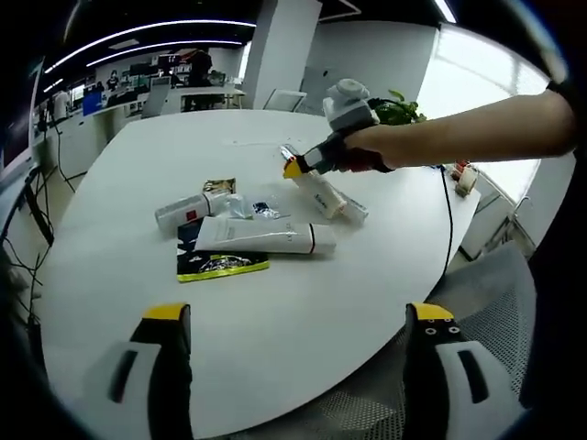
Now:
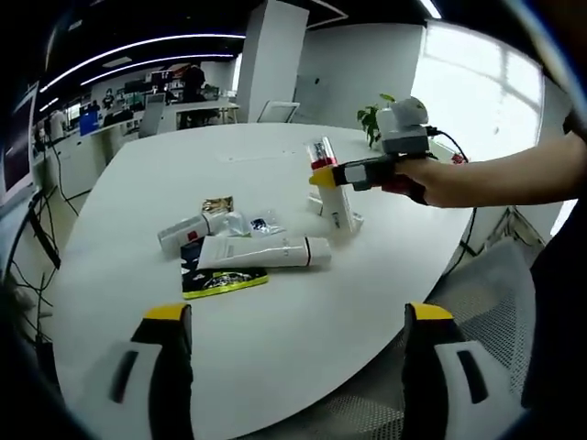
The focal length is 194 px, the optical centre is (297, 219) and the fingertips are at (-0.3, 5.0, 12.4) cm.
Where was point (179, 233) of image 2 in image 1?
[178, 211]
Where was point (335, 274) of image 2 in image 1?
[338, 263]
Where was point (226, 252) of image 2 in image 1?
[226, 234]
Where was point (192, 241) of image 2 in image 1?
[190, 221]
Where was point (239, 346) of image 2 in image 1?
[236, 335]
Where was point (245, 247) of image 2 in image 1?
[246, 230]
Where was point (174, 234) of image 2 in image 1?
[173, 212]
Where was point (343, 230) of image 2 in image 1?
[347, 219]
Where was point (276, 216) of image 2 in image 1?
[279, 201]
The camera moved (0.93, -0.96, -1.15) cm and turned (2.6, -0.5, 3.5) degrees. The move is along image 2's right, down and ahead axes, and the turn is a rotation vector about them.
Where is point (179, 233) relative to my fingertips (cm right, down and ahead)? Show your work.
Match in image 1: (178, 211)
Lens distortion: too large to triangulate
Estimated depth ≈ 24.9 cm
Right of the camera ≈ -17.6 cm
Down from the camera ≈ 2.0 cm
From the fingertips = (right, down, depth) − fingertips = (-17.6, 2.0, 24.9) − (-0.3, 5.0, 12.4) = (-17.3, -3.0, 12.5) cm
If I closed now, would that point be between the fingertips? no
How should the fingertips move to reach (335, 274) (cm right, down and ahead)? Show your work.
Match in image 1: (338, 263)
Lens distortion: small
With the camera's turn undone = (338, 263) rotated by (-2.6, 0.5, -3.5) degrees = (343, 270)
Shift in x = 343 − 335 = 8 px, too small to triangulate
Estimated depth ≈ 27.8 cm
Right of the camera ≈ 5.6 cm
Down from the camera ≈ 8.2 cm
From the fingertips = (right, down, depth) − fingertips = (5.6, 8.2, 27.8) − (-0.3, 5.0, 12.4) = (5.9, 3.2, 15.4) cm
If I closed now, would that point be between the fingertips? no
